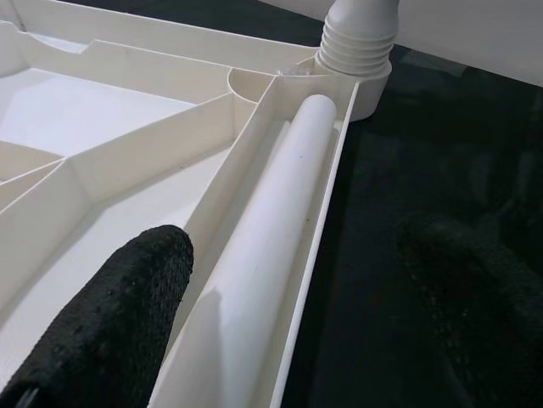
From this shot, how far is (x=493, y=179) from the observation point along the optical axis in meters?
0.222

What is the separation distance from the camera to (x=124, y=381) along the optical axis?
0.202ft

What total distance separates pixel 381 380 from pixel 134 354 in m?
0.108

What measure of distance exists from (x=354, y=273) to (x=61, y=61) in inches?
10.60

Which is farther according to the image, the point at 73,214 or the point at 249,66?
the point at 249,66

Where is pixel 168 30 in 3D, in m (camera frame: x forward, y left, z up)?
(0.275, 0.083, 0.141)

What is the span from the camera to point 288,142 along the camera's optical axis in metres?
0.193

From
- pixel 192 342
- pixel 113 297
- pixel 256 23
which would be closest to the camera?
pixel 113 297

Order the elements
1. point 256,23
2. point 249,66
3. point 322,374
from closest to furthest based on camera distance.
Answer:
point 322,374 < point 249,66 < point 256,23

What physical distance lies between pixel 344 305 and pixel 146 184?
0.126 m

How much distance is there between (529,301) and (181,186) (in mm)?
170

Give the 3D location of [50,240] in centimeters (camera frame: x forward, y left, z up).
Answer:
(16.2, 10.4, -1.7)

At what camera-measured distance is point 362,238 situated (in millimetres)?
184

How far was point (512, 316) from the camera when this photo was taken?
6.1cm

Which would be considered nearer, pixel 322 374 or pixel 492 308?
pixel 492 308

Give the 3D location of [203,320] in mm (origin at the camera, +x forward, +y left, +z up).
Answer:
(114, 23, -38)

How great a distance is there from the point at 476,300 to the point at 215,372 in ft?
0.242

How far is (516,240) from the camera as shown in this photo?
0.190 meters

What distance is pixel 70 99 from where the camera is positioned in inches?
9.86

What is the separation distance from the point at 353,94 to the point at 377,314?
5.15 inches

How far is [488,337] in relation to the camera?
66 mm

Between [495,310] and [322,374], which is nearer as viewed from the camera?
[495,310]

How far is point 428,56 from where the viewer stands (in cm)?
34.0
